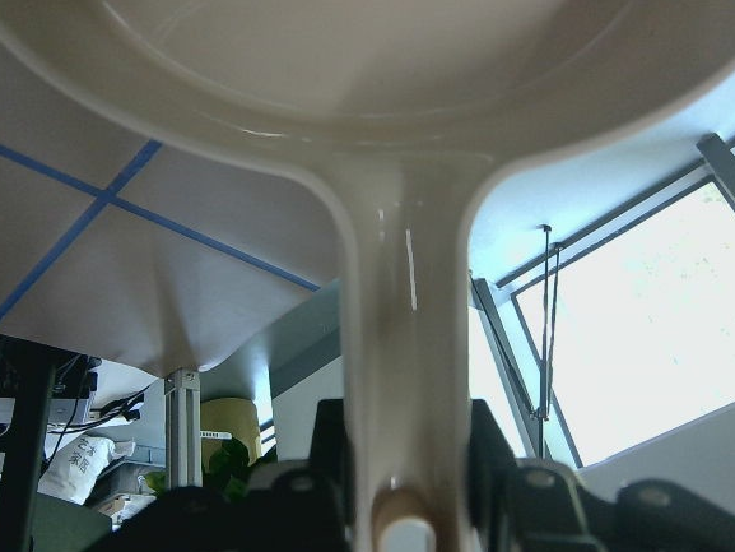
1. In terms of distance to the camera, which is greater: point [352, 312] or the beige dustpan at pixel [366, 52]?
I'd go with the beige dustpan at pixel [366, 52].
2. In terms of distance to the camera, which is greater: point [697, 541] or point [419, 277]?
I'd go with point [419, 277].
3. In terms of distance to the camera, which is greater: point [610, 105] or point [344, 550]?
I'd go with point [610, 105].
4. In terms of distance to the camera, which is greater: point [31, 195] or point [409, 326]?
I'd go with point [31, 195].
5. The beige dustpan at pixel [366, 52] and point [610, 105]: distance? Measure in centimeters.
Close to 7.7 cm.
